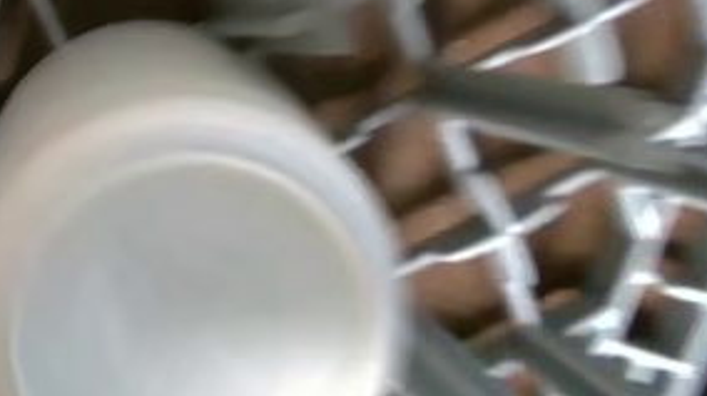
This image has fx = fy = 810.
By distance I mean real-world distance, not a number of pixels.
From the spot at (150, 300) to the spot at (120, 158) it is 1.8 centimeters.
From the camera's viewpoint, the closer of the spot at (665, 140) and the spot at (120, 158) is the spot at (120, 158).
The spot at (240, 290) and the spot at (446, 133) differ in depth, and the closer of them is the spot at (240, 290).
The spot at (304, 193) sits 10.0 centimeters from the camera.
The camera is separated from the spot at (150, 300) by 9.8 centimeters.
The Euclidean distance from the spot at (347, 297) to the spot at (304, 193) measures 1.5 centimeters.
